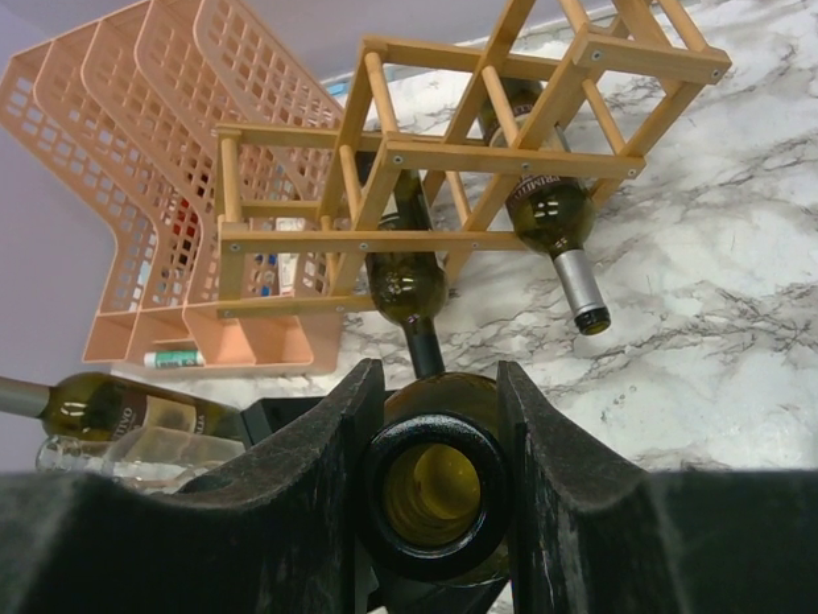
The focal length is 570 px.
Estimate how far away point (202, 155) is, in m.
0.705
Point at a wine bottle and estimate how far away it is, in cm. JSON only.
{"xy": [436, 482], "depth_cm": 11.9}
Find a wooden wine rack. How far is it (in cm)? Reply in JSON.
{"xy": [631, 46], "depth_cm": 37.3}
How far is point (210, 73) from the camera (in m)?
0.621
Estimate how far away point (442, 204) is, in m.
0.670
